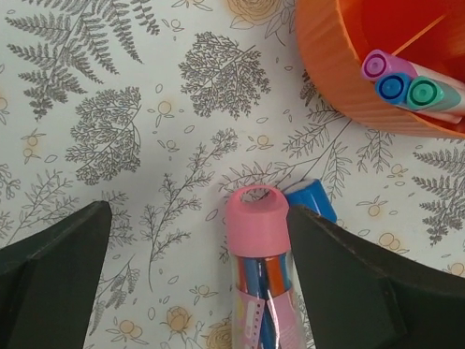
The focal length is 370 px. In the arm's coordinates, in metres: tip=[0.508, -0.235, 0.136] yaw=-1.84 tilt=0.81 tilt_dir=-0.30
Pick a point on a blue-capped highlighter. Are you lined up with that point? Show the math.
Blue-capped highlighter: at (307, 193)
Going straight down, the gripper lands at: (194, 181)
Error right in the image ≈ 0.072 m
Error up in the image ≈ -0.005 m
Image right, in the arm's axes = (cos(yaw), sin(yaw)) = (cos(-1.84), sin(-1.84)) = (-0.266, -0.964)
Image up, in the arm's axes = (-sin(yaw), cos(yaw)) = (0.964, -0.266)
Move = error right · image right + error up · image up = 0.072 · (-0.266, -0.964) + (-0.005) · (0.964, -0.266) = (-0.024, -0.068) m
Goal = tip + move = (0.508, -0.235) + (-0.024, -0.068) = (0.484, -0.303) m
Length of the move = √((-0.024)² + (-0.068)²) = 0.072 m
Lined up (within 0.02 m)? 0.072 ≥ 0.02, so no
